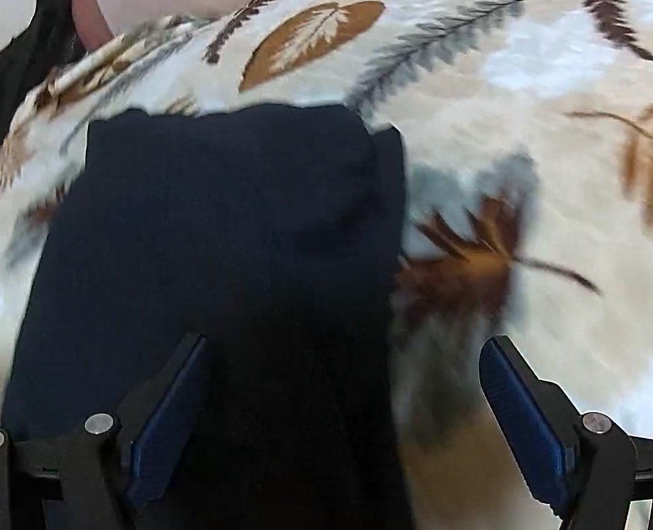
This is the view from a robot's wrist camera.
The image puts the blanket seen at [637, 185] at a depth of 16.3 centimeters.
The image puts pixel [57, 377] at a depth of 16.7 centimeters.
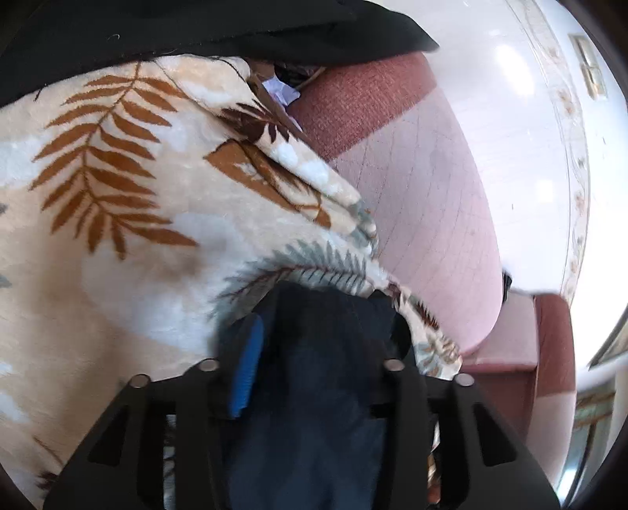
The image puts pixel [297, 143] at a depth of 20.1 centimeters.
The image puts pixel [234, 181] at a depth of 18.4 centimeters.
